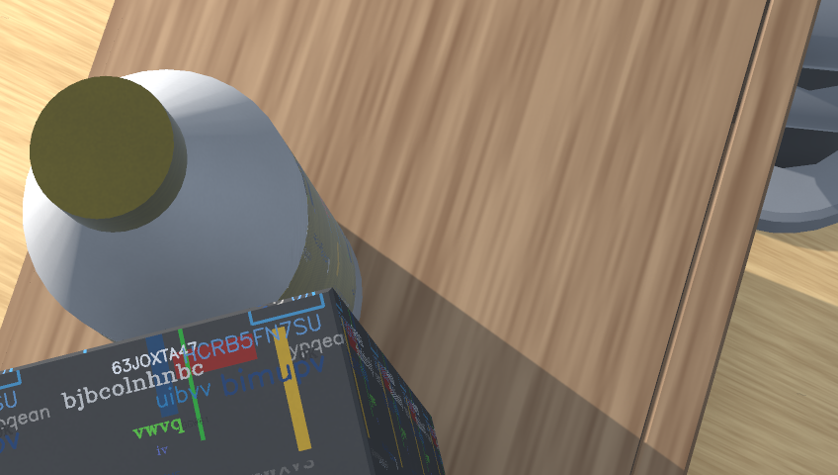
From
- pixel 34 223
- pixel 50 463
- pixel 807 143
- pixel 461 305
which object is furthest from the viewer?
pixel 807 143

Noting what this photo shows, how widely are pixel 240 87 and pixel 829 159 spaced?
50.7 centimetres

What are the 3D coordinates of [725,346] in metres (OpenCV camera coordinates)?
(0.160, 0.057, 1.042)

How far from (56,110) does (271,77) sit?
0.182 meters

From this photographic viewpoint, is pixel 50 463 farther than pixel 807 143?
No

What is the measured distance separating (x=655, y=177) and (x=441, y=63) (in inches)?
2.79

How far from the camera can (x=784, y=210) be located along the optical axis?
1018 mm

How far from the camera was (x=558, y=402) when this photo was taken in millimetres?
559

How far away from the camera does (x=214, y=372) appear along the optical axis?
364mm

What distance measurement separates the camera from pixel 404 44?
23.02 inches

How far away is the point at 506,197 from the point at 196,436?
0.226 meters

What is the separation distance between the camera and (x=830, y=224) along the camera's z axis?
104.2 centimetres

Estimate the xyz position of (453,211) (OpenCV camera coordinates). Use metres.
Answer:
(0.010, -0.008, 0.573)

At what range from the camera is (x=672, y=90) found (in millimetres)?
574

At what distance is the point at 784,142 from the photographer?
3.198ft

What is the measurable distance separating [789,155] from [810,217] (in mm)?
40

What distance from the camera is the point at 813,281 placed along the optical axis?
3.426 ft

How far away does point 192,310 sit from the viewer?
1.456 ft

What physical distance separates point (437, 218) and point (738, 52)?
3.89 inches

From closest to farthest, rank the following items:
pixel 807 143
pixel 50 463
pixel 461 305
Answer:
pixel 50 463, pixel 461 305, pixel 807 143

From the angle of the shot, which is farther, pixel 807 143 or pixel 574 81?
pixel 807 143

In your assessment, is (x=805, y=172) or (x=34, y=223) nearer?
(x=34, y=223)

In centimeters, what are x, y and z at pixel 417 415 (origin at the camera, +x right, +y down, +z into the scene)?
(0.0, 4.5, 50.5)
